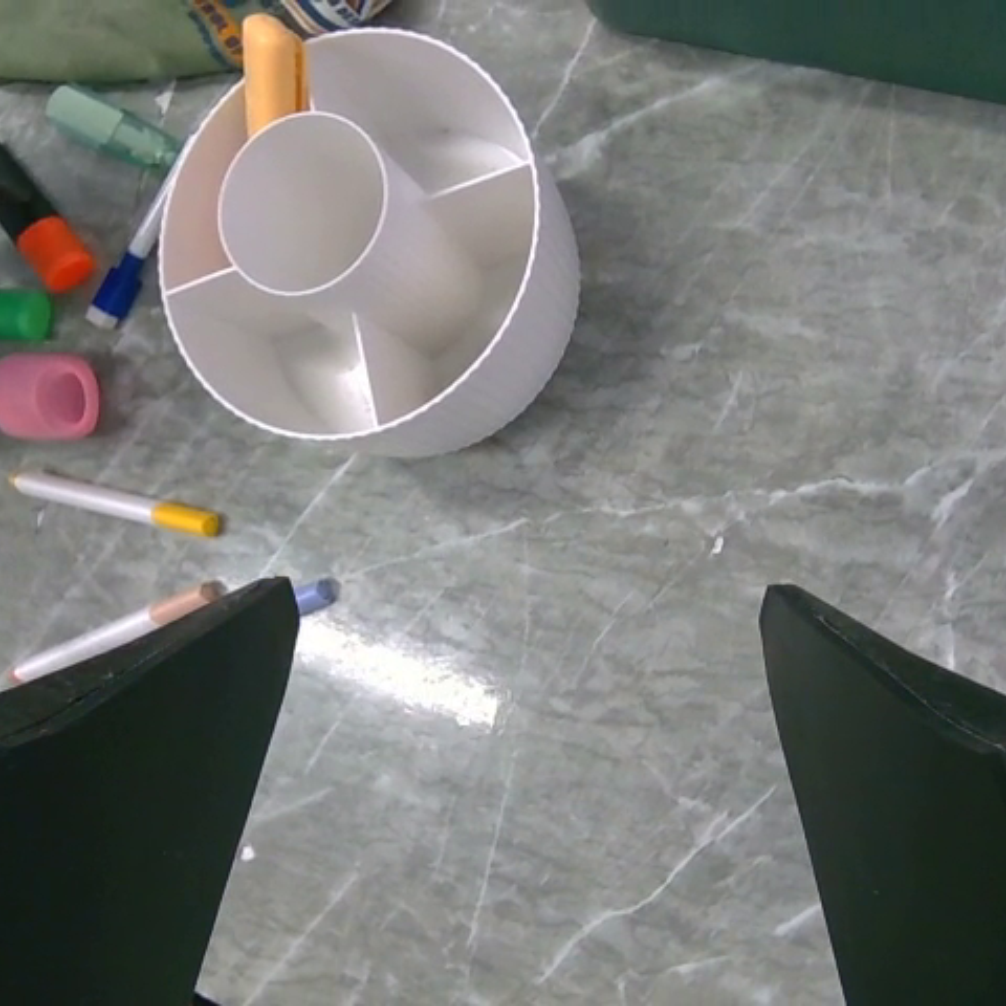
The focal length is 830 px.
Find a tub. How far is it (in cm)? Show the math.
Pixel: (545, 271)
Edge pixels: (181, 351), (537, 167)
Span in pixels = √((537 − 181)² + (351 − 167)²) = 401 px
Physical span ≈ 14.5 cm
Distance from the camera = focal length × physical span ÷ span in pixels = 830 × 14.5 ÷ 401 = 30.0 cm
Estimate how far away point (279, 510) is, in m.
0.394
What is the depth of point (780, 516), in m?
0.337
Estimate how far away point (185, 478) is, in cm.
40.9
